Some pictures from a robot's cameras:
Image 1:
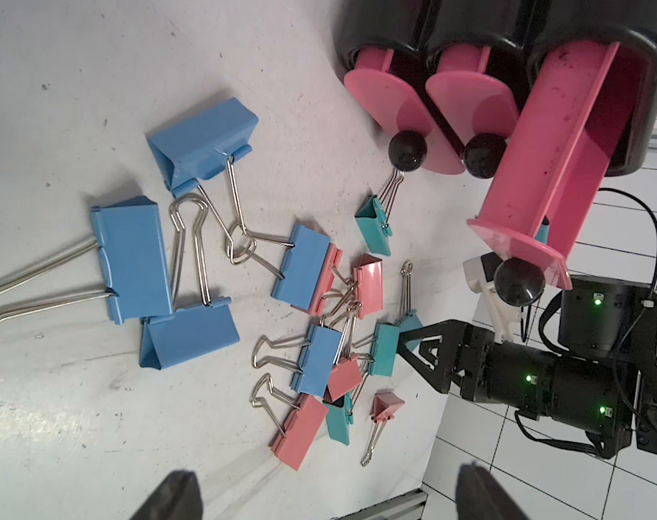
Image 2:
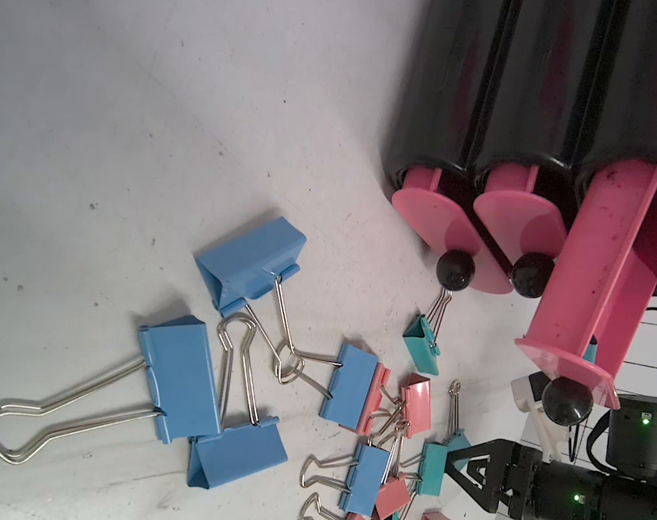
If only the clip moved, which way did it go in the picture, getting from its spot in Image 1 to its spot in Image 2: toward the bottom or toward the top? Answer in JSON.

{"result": "toward the bottom"}

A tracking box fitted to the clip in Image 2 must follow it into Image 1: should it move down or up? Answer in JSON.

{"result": "up"}

